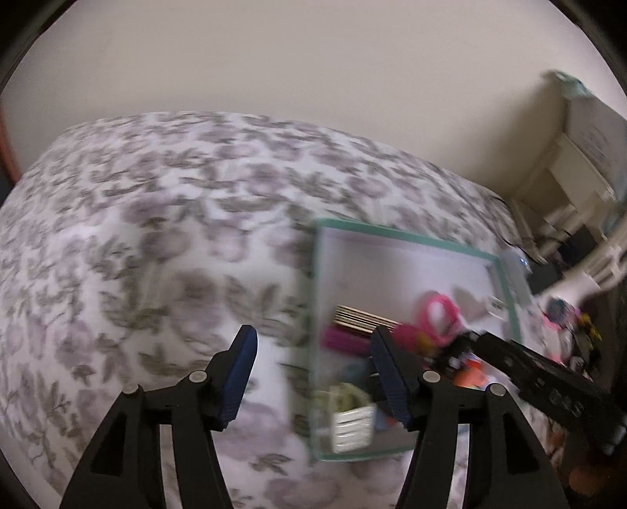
(1) Work out whether the spot at (426, 310) or the spot at (441, 183) is the more distant one.
Solution: The spot at (441, 183)
(2) Work out whether the spot at (321, 320) or the spot at (415, 258) is the more distant one.
Solution: The spot at (415, 258)
(3) Work out whether the spot at (401, 257) or the spot at (363, 379) is the more distant one.
Solution: The spot at (401, 257)
(4) Estimate the distance between the camera and the spot at (411, 258). In inches, please. Say it as you would aloud.
Solution: Eleven inches
(5) The spot at (401, 257) to the spot at (441, 183), how far, in inches? Say it as you would aloud.
Solution: Ten inches
